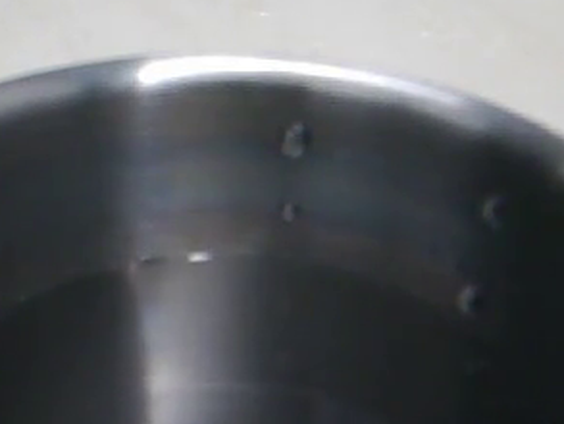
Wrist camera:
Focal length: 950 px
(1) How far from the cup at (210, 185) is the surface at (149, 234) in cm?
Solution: 1.1
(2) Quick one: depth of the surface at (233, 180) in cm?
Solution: 12.4
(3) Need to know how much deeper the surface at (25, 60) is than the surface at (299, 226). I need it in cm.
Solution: 14.9
